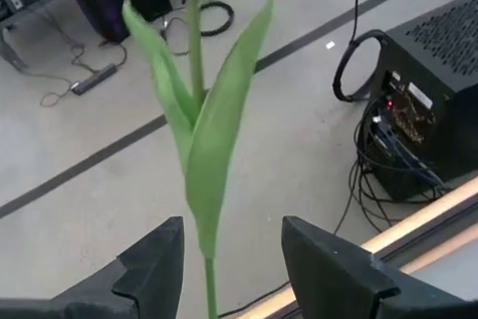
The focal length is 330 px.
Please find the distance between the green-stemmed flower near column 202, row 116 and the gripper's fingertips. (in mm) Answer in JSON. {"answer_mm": 44}
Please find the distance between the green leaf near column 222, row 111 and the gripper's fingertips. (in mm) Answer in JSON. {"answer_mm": 44}
